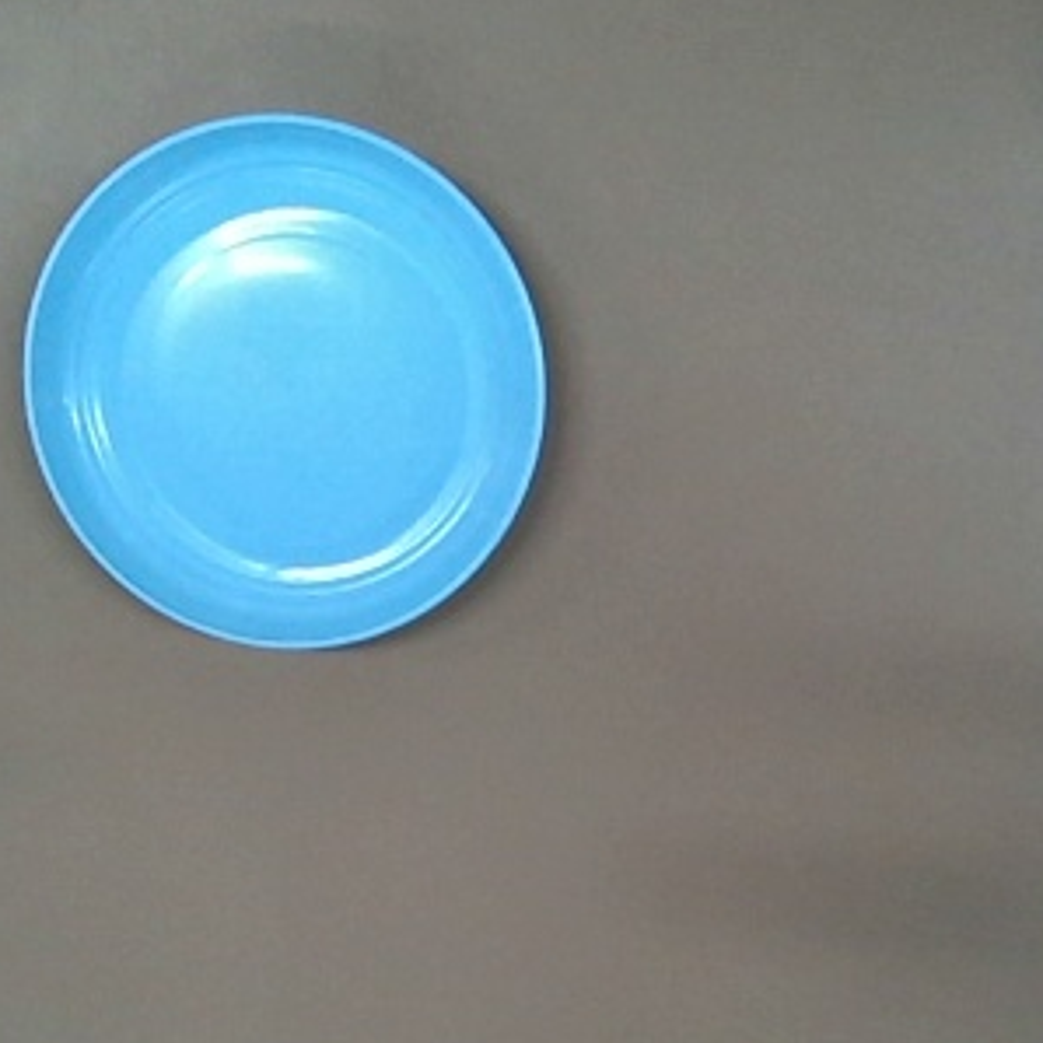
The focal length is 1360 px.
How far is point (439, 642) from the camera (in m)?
0.56
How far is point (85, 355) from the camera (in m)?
0.52
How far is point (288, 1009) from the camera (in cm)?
60.2
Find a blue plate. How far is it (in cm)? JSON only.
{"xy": [285, 376], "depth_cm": 52.8}
